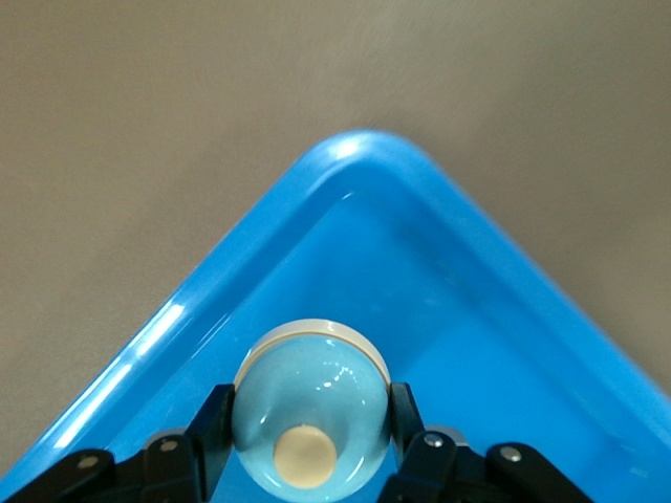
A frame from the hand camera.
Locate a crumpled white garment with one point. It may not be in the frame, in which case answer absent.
absent
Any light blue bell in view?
yes
